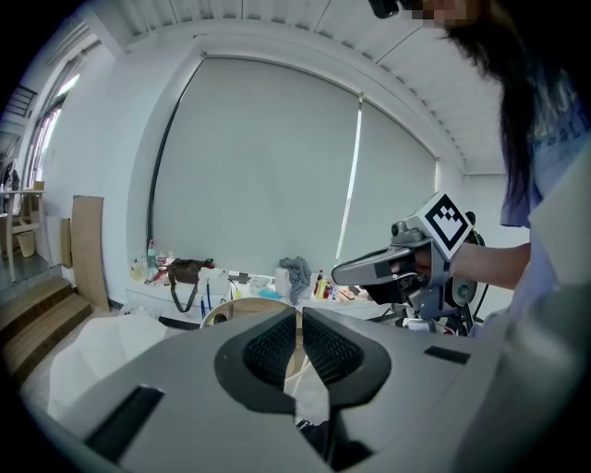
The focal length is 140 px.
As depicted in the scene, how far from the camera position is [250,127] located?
921mm

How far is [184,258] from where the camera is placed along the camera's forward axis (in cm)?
95.7

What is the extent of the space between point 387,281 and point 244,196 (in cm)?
106.9

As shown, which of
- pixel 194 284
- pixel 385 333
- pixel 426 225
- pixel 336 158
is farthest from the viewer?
pixel 336 158

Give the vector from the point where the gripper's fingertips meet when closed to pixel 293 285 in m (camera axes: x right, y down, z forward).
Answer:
(-0.041, 0.323, 0.943)

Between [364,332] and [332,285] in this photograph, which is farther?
[332,285]

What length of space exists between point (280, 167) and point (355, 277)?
107.7 cm

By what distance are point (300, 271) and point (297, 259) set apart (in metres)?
0.103

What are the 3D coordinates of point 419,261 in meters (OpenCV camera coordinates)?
(0.143, 0.028, 0.132)

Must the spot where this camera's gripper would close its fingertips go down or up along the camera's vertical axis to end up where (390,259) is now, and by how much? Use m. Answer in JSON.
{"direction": "up", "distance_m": 0.027}

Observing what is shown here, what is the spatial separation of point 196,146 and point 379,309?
2335 mm

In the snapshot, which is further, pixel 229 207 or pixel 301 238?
pixel 301 238

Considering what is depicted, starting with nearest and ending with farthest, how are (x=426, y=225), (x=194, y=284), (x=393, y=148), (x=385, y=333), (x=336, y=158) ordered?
(x=385, y=333), (x=426, y=225), (x=194, y=284), (x=336, y=158), (x=393, y=148)

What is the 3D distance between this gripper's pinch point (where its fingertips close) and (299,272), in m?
0.966

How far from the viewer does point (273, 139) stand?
3.227 ft

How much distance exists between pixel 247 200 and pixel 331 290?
103.9cm

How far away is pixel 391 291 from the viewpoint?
18.7cm

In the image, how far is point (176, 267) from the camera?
35.10 inches

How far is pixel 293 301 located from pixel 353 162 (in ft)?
4.444

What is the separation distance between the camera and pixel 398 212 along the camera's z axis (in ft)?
4.689

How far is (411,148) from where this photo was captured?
1370 millimetres

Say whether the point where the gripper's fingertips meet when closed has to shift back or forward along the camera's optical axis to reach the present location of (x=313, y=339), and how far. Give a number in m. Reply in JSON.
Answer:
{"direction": "back", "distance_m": 0.020}

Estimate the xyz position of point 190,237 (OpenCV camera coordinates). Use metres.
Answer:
(-0.847, 0.002, 0.952)

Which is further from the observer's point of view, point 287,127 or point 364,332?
point 287,127

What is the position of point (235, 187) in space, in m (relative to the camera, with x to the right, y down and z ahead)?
(-0.470, -0.387, 0.982)

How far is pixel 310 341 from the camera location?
92 mm

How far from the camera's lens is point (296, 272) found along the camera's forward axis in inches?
41.71
